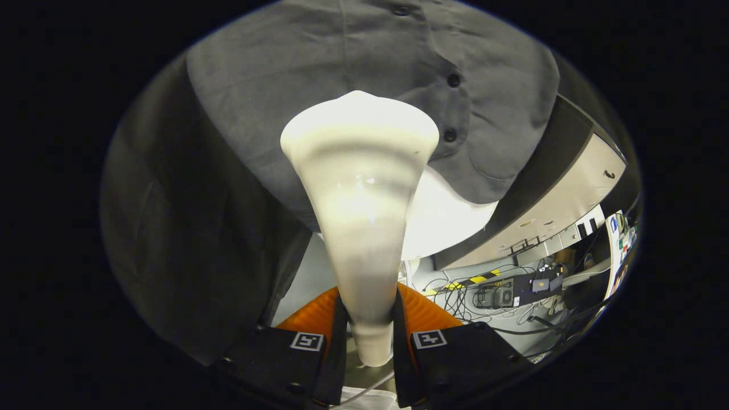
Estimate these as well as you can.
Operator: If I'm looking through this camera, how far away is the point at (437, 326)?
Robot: Somewhere near 0.07 m.
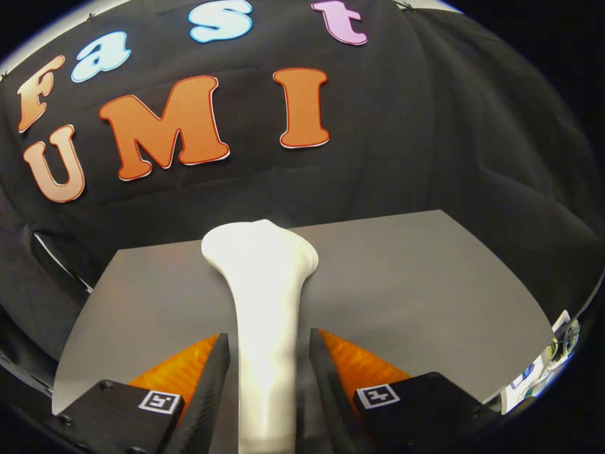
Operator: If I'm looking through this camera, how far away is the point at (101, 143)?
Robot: Somewhere near 0.43 m.
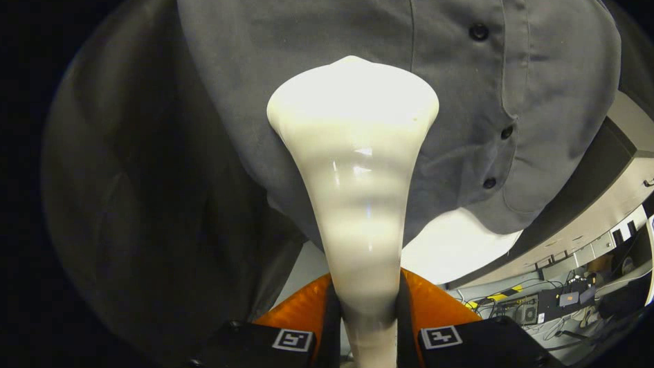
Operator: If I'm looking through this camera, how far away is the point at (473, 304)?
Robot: Somewhere near 0.86 m.
